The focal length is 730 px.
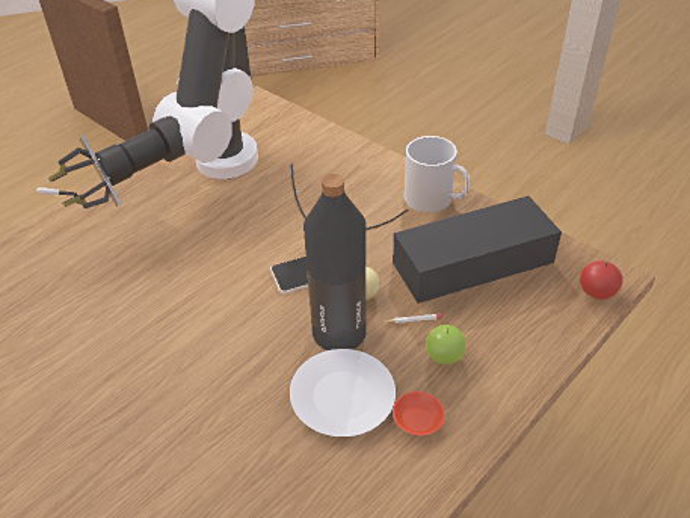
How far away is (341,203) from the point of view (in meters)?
0.984

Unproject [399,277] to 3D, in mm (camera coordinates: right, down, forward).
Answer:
(94, 31, 1276)

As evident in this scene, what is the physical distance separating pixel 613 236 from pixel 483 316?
1.310 meters

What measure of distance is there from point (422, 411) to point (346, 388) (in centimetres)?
11.7

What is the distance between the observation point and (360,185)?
1460mm

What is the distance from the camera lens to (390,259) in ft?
4.294

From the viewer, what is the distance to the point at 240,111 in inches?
55.62

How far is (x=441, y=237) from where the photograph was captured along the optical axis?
4.060 ft

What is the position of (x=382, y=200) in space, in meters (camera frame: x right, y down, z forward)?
(0.073, -0.114, 1.425)

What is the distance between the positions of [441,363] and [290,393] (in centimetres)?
23.3

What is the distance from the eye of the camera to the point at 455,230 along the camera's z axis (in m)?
1.250

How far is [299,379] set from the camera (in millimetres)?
1107

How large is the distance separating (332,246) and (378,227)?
0.381 metres

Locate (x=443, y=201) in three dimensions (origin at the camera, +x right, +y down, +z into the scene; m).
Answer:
(0.183, -0.107, 1.386)

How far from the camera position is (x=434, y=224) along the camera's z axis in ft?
4.141

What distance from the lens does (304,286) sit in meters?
1.255
